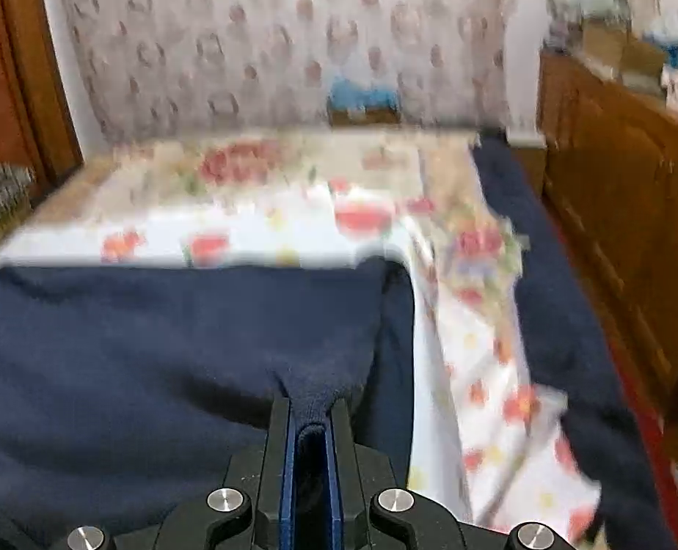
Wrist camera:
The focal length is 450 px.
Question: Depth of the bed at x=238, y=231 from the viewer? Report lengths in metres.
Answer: 0.455 metres

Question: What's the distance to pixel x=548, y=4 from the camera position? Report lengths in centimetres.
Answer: 162.7 centimetres

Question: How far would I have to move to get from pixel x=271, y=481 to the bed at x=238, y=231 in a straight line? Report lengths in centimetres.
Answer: 39.4 centimetres

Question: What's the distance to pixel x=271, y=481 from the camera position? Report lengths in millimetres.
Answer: 80 millimetres

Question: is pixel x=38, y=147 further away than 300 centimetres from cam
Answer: Nope

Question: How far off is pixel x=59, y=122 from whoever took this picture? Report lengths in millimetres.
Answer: 1934 millimetres

